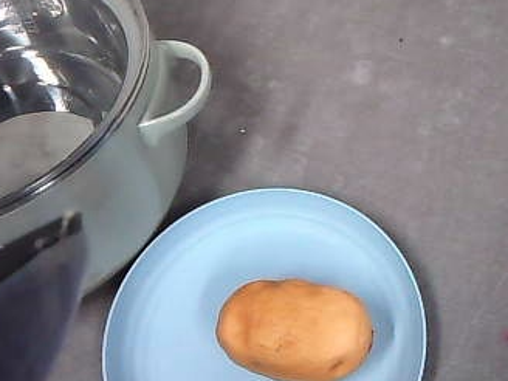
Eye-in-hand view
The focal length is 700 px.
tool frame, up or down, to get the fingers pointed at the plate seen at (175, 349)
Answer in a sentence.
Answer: In the gripper's frame, pointing straight at the plate seen at (175, 349) requires the gripper to move down.
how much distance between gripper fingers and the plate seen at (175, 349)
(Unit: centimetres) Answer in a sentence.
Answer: The plate seen at (175, 349) sits 35.9 cm from the gripper's fingertips.
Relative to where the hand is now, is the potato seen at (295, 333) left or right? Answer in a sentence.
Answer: Relative to the gripper, the potato seen at (295, 333) is on the left.
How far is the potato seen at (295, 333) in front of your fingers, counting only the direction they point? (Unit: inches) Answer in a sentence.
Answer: The potato seen at (295, 333) lies ahead of the gripper tips, along the gripper axis, by 8.3 in.
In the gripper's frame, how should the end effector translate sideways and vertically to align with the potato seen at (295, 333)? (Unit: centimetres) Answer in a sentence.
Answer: To line the gripper up with the potato seen at (295, 333) in its own frame, it should move 2.2 cm to the left and 20.1 cm down.
